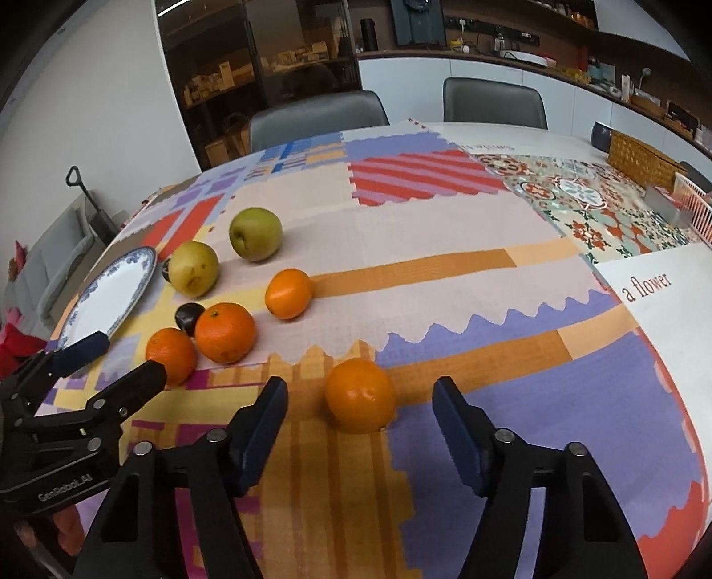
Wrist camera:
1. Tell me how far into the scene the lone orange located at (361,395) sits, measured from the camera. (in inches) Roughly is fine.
Approximately 5 in.
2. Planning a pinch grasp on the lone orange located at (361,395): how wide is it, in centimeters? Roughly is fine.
Roughly 3 cm.
